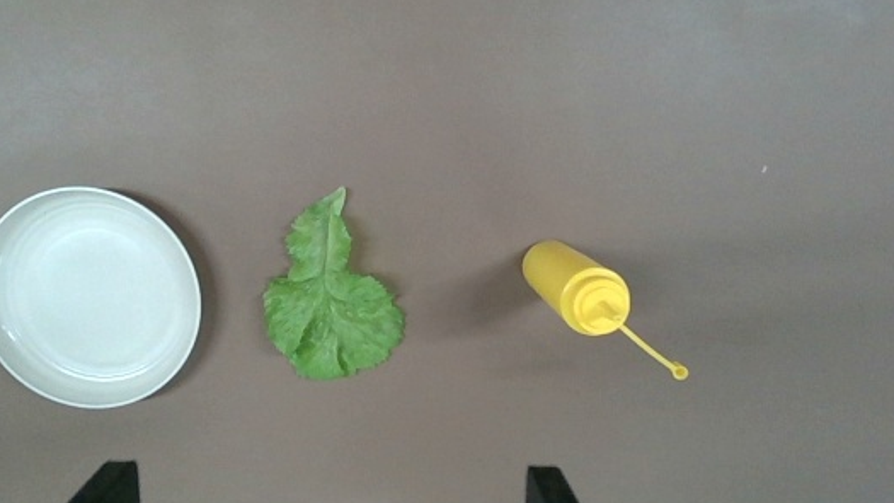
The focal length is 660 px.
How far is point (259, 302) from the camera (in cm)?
59.3
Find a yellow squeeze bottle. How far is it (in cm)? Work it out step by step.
Location: (584, 290)
Opposite edges: (595, 335), (624, 283)
Size in the image = sqrt((624 - 595)^2 + (335 - 283)^2) = 60 px
Real size ≈ 4.0 cm
Distance from the camera = focal length * real size / size in the image = 660 * 4.0 / 60 = 44.0 cm
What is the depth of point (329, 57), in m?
0.555
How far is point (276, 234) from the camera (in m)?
0.583
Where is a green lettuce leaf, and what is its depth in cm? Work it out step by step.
Location: (334, 319)
Opposite edges: (291, 230), (357, 370)
Size in the image = sqrt((357 - 291)^2 + (370 - 230)^2) = 155 px
Real size ≈ 13.9 cm
Distance from the camera = focal length * real size / size in the image = 660 * 13.9 / 155 = 59.2 cm
